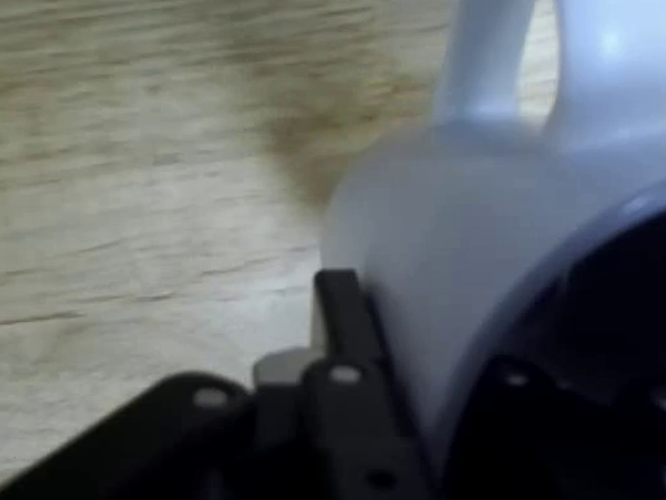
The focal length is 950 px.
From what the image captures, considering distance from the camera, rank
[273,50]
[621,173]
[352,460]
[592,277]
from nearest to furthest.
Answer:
[352,460] → [621,173] → [592,277] → [273,50]

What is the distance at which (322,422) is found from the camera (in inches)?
4.54

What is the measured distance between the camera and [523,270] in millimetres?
117

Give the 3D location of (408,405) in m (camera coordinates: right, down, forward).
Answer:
(0.010, 0.021, 0.132)

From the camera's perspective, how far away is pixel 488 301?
4.73 inches

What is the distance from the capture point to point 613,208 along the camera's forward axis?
116 mm

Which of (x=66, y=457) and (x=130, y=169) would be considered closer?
(x=66, y=457)

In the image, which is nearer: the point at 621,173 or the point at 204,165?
the point at 621,173

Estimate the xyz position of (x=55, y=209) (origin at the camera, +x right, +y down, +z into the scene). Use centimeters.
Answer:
(-8.3, -1.2, 27.5)

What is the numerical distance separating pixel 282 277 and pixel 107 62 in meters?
0.083

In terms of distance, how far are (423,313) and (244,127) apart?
0.148 m

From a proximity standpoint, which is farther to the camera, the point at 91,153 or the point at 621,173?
the point at 91,153

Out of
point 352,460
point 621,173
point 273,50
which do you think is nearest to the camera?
point 352,460

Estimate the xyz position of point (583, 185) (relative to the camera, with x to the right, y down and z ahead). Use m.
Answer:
(0.031, -0.008, 0.126)

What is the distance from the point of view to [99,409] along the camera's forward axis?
299 millimetres

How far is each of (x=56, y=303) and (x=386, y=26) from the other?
0.420 ft

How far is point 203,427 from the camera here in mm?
113

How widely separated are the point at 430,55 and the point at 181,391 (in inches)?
6.94

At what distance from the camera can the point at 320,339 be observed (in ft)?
0.512

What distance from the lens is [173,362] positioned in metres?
0.297

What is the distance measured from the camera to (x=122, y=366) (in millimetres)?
295

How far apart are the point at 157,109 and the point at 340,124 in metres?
0.053

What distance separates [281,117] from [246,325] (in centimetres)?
6.6
